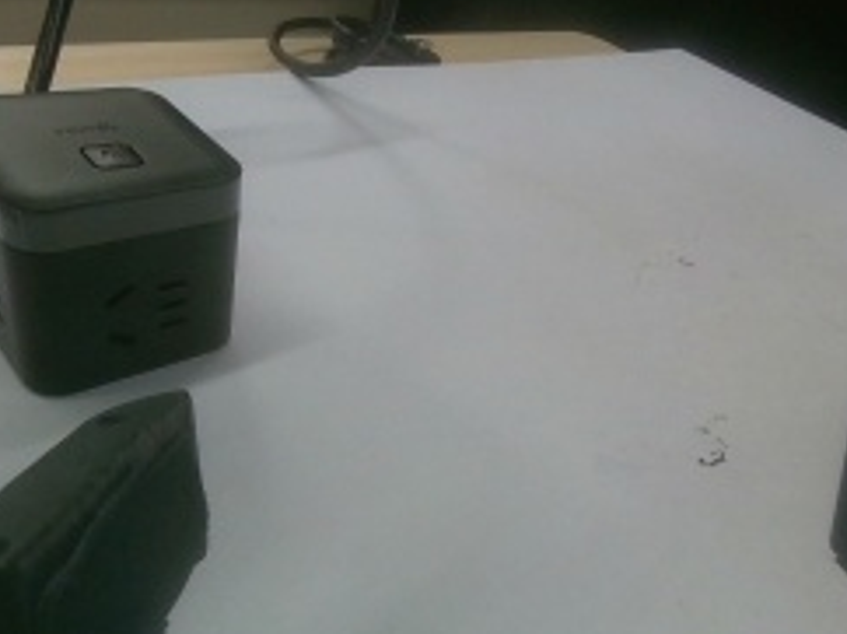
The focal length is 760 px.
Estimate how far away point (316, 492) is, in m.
0.194
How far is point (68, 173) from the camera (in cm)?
17.5
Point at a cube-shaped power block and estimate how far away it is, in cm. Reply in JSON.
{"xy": [85, 236], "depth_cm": 17.5}
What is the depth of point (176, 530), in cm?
7.7
